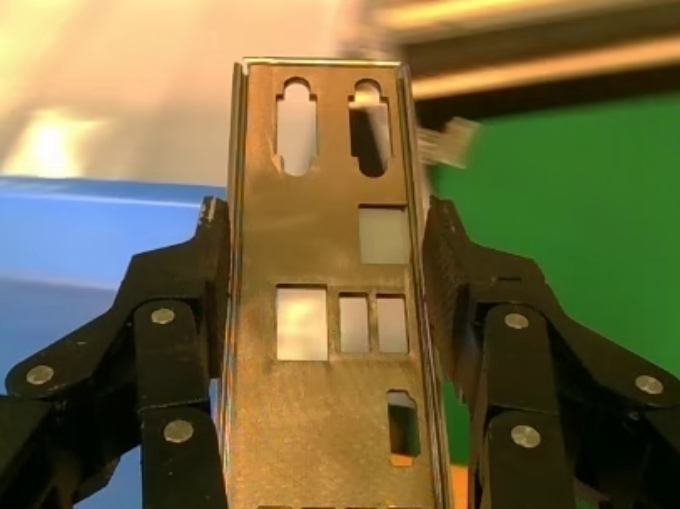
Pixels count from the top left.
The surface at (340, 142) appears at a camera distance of 7.3 in.
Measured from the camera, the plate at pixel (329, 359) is 6.3 in away.
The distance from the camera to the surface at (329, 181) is 7.1 in.
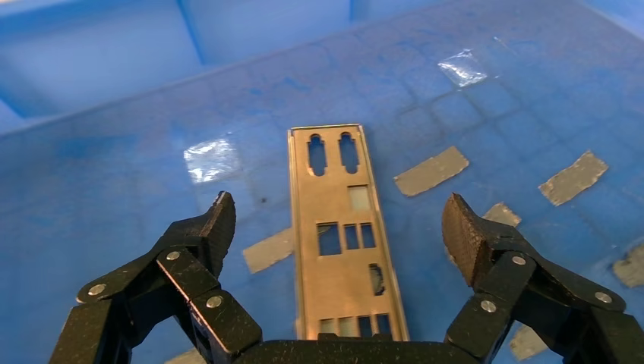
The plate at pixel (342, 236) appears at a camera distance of 7.6 in.
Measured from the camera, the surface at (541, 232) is 7.3 in away.
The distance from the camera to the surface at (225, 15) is 10.1 in.
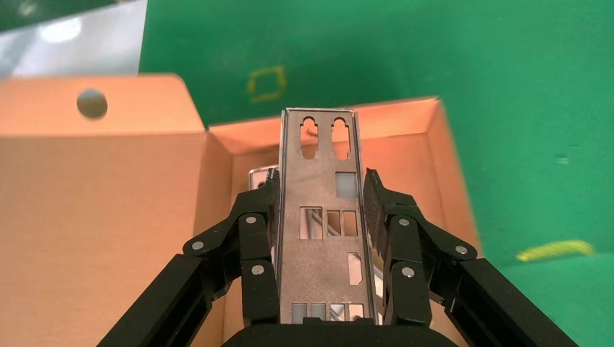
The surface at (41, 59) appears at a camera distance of 21.2 in.
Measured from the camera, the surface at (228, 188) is 12.1 in away.
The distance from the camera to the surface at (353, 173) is 7.1 in.
